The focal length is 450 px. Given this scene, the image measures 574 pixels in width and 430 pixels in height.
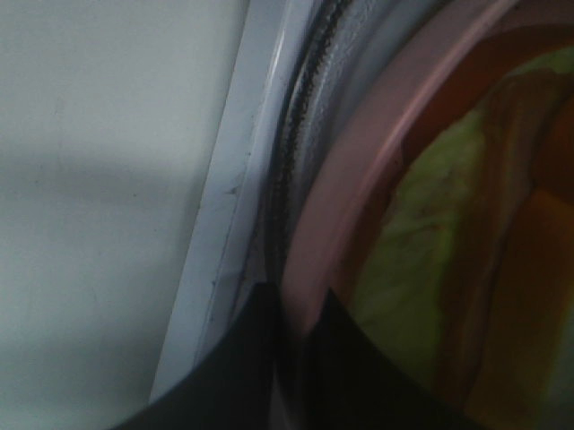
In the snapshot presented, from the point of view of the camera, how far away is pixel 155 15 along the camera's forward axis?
15.6 centimetres

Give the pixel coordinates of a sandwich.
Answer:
[466,233]

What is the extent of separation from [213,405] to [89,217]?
11.5 centimetres

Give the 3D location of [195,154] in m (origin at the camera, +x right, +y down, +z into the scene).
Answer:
(-0.035, -0.017, 0.174)

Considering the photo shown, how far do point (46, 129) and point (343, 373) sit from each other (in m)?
0.126

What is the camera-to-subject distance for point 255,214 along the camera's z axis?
137mm

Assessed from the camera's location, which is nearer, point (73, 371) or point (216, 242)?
point (216, 242)

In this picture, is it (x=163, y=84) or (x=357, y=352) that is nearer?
(x=357, y=352)

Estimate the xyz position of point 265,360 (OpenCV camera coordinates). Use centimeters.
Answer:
(-0.4, 3.0, 8.2)

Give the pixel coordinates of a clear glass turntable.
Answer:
(301, 107)

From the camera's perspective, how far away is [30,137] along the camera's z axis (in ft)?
0.481

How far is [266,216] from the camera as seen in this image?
13.7 centimetres

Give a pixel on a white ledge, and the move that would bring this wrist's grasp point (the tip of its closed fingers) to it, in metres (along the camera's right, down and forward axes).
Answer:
[235,180], offset (-0.016, -0.037, 0.017)

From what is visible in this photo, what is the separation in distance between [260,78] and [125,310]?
0.344ft

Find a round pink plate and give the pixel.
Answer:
(358, 170)

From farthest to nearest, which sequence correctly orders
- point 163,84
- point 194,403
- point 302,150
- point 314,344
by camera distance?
point 163,84 → point 302,150 → point 314,344 → point 194,403

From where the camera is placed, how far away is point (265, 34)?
137 mm

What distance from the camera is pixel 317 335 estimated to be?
90 mm

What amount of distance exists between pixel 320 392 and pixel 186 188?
113 millimetres

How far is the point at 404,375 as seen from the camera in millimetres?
75

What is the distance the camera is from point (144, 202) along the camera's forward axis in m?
0.169
